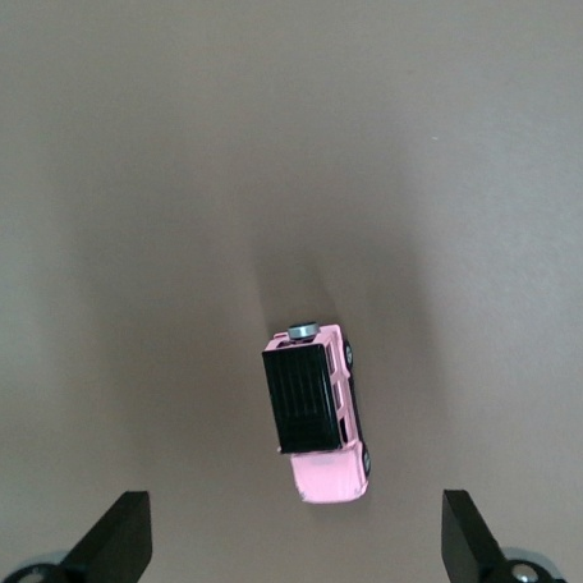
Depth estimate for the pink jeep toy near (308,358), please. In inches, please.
12.3in
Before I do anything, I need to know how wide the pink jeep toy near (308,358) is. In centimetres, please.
5.6cm
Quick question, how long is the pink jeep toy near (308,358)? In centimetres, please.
12.5cm
